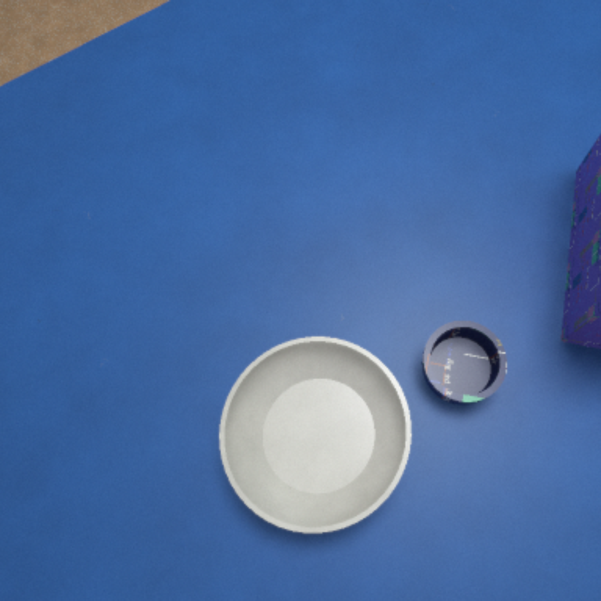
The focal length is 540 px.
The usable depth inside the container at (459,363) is 2.2cm.
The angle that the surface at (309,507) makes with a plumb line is 42 degrees.
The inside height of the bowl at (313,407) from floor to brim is 3.1cm.
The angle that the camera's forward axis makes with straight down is 21 degrees.
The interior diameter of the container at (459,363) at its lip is 4.8cm.
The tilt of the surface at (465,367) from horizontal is 0 degrees.
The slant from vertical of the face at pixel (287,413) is 90 degrees.
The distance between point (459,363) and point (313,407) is 11.0cm.
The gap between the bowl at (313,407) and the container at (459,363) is 2.4cm.
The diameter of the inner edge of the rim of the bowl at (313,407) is 11.5cm.
